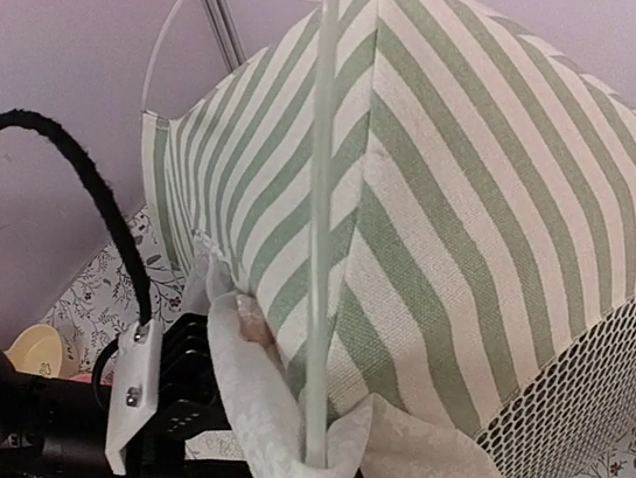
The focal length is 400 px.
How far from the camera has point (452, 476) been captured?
0.094 meters

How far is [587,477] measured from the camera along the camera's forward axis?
27.6cm

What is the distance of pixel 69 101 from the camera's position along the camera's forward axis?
0.503 metres

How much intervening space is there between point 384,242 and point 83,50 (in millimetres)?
607

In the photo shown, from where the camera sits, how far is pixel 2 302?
0.514 m

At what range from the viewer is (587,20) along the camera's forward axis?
31.2cm

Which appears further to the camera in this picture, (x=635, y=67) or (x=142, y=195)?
(x=142, y=195)

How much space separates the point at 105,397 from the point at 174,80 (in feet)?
2.052

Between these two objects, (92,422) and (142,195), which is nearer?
(92,422)

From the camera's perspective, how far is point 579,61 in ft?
1.158

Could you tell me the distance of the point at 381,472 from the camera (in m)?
0.087

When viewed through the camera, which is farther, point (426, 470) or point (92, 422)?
point (92, 422)

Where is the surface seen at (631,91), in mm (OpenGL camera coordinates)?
(352, 167, -330)

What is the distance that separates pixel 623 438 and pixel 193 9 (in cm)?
87.1

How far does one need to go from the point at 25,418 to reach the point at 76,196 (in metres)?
0.537

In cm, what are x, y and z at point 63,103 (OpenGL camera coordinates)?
(-38.5, 20.9, -49.6)

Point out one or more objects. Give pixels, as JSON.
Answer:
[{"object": "thin white pole", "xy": [319, 264]}, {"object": "white lace curtain", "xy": [274, 440]}]

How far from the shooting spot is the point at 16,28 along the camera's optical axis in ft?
1.258
